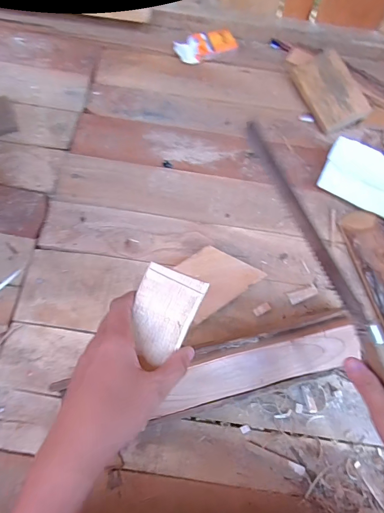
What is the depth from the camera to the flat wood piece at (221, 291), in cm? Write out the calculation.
Edges: (192, 325), (265, 273)
Physical size across the line of sight ≈ 14.1 cm
Size in the image = sqrt((265 - 192)^2 + (325 - 273)^2) = 90 px
Focal length ≈ 340 px
Distance from the camera = focal length * physical size / size in the image = 340 * 14.1 / 90 = 53.3 cm
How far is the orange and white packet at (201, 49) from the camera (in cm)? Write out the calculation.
Edges: (176, 55), (232, 34)
Physical size across the line of sight ≈ 12.3 cm
Size in the image = sqrt((232 - 176)^2 + (55 - 34)^2) = 60 px
Distance from the camera = focal length * physical size / size in the image = 340 * 12.3 / 60 = 69.7 cm
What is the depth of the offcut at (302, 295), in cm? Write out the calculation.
Edges: (288, 300), (317, 290)
Physical size across the line of sight ≈ 4.8 cm
Size in the image = sqrt((317 - 288)^2 + (300 - 290)^2) = 31 px
Distance from the camera = focal length * physical size / size in the image = 340 * 4.8 / 31 = 52.6 cm
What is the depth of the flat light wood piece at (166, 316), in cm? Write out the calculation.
Edges: (185, 275), (143, 367)
Physical size across the line of sight ≈ 9.4 cm
Size in the image = sqrt((185 - 143)^2 + (367 - 275)^2) = 101 px
Distance from the camera = focal length * physical size / size in the image = 340 * 9.4 / 101 = 31.6 cm
